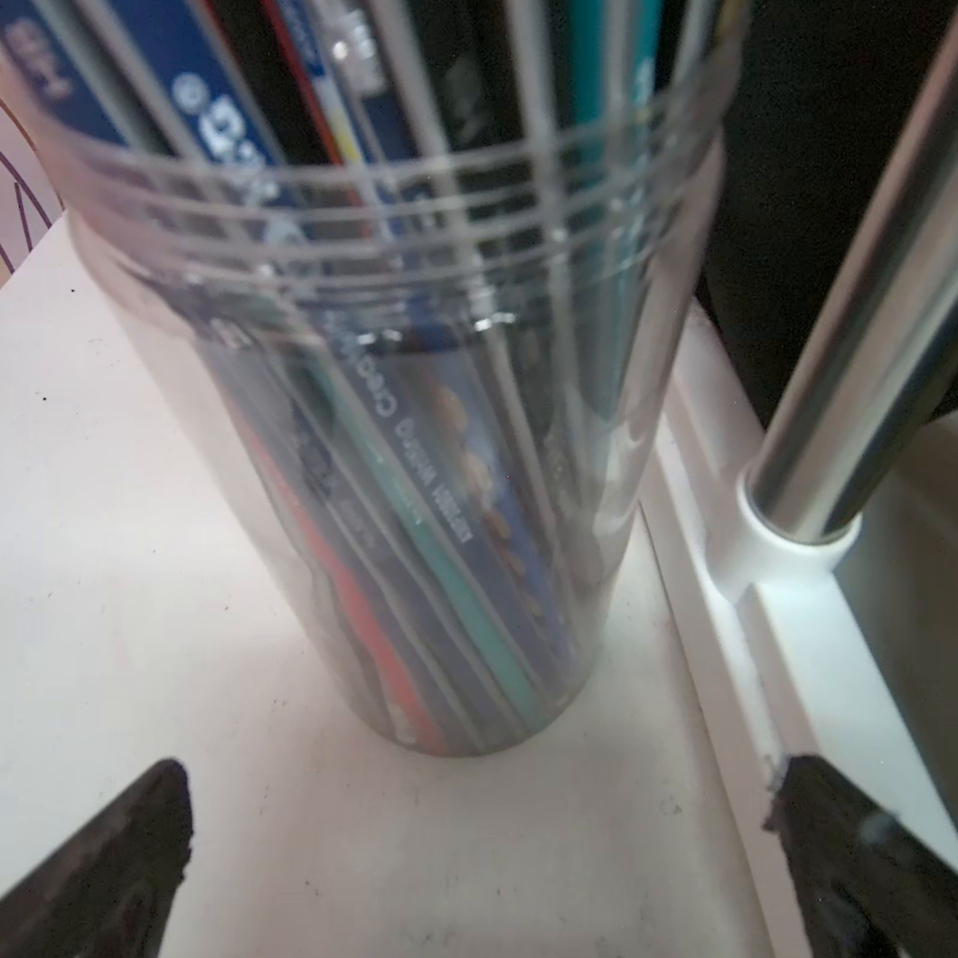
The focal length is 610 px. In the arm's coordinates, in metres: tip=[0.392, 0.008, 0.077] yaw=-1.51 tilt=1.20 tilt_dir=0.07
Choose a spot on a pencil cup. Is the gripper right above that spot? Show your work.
Pencil cup: at (429, 328)
Going straight down, the gripper lands at: (490, 875)
Gap right in the picture ≈ -0.005 m
Gap up in the picture ≈ 0.022 m
Picture right, in the arm's axes = (cos(yaw), sin(yaw)) = (cos(-1.51), sin(-1.51)) = (0.061, -0.998)
Picture up, in the arm's axes = (-sin(yaw), cos(yaw)) = (0.998, 0.061)
Move = gap right × picture right + gap up × picture up = -0.005 × (0.061, -0.998) + 0.022 × (0.998, 0.061) = (0.022, 0.006) m
Goal = tip + move = (0.392, 0.008) + (0.022, 0.006) = (0.414, 0.014) m
Distance to move = √(0.022² + 0.006²) = 0.023 m
Lined up (within 0.02 m)? 0.023 ≥ 0.02, so no
